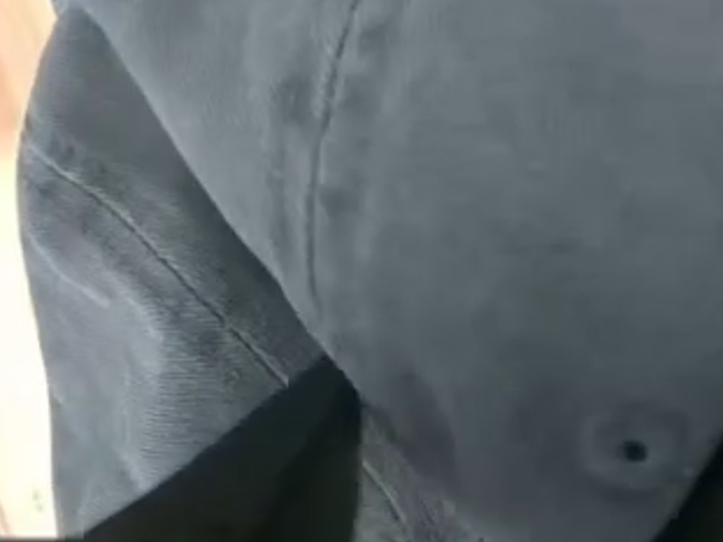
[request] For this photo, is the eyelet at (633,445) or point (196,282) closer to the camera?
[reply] the eyelet at (633,445)
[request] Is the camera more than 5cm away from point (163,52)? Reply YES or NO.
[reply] YES
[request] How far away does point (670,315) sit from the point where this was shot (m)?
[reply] 0.078m
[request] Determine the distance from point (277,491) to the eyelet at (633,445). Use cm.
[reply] 3.9cm
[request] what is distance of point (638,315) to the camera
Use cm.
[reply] 7.9cm
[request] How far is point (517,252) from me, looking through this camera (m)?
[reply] 0.083m
